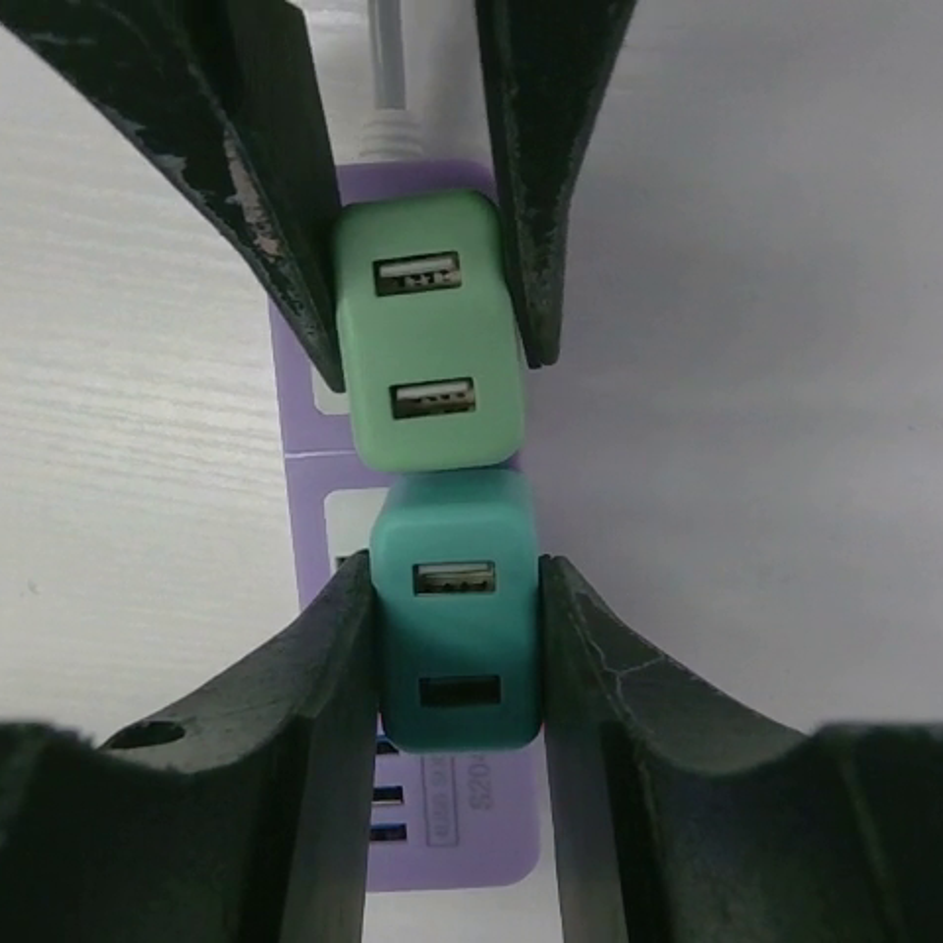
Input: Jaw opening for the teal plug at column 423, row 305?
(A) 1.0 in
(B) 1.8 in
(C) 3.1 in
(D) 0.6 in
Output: (A)
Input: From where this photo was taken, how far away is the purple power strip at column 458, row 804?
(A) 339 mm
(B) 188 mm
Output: (B)
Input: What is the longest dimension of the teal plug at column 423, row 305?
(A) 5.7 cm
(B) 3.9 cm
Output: (B)
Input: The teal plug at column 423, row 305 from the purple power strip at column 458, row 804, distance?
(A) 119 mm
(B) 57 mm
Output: (A)
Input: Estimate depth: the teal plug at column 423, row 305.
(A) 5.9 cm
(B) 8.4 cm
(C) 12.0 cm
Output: (C)
